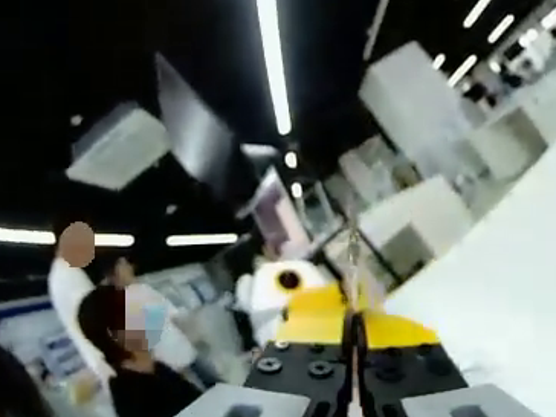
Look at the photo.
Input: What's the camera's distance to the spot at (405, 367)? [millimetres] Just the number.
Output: 71
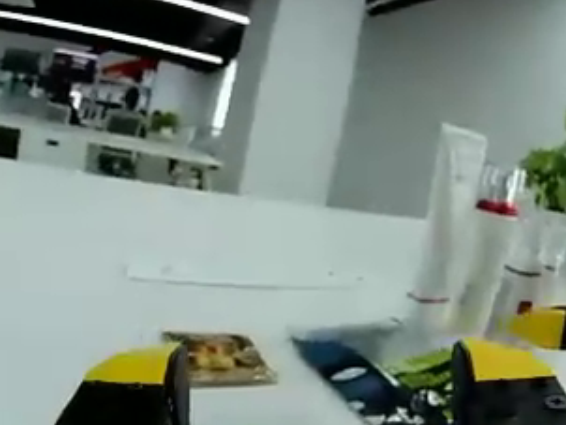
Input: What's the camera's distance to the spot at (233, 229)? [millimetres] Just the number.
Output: 606
